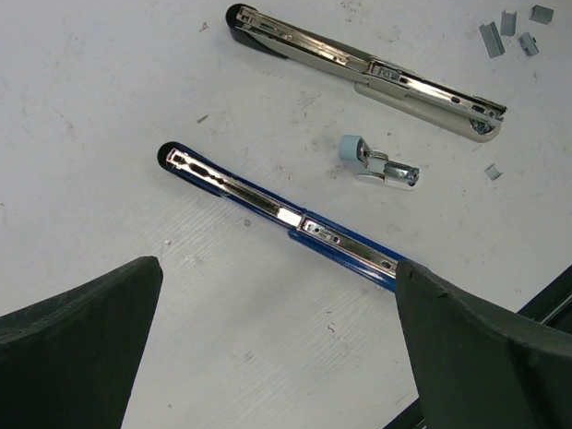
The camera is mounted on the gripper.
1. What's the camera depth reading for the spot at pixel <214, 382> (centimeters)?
37.5
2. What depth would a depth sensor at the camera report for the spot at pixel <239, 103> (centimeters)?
39.4
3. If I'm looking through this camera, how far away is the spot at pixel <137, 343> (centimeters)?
12.8
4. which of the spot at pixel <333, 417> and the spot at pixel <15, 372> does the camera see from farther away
spot at pixel <333, 417>
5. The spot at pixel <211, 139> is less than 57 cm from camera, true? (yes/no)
Yes.
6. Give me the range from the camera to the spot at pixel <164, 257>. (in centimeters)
38.0
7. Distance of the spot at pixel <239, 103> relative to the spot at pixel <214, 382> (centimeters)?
26.9
